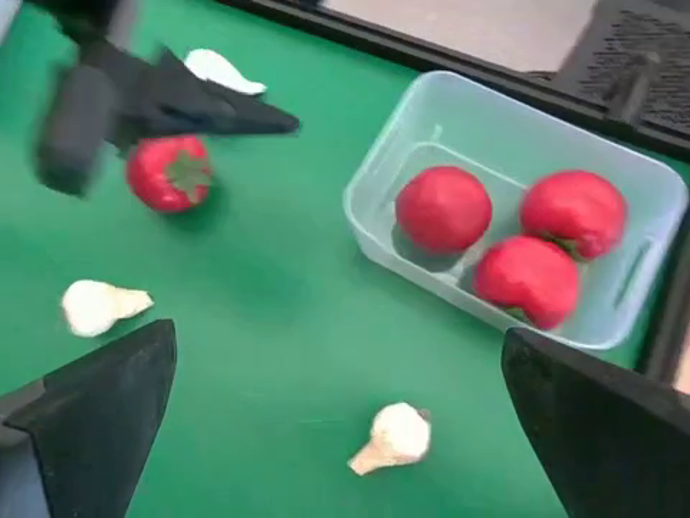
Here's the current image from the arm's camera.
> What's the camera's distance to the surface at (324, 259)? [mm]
Looks like 396 millimetres.
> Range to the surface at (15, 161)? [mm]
Approximately 423 millimetres.
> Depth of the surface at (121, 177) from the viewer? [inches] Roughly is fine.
It's about 16 inches away.
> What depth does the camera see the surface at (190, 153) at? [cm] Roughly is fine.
36 centimetres or so.
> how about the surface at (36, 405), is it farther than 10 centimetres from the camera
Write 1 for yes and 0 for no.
0
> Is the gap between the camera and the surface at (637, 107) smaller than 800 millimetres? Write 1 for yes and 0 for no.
1
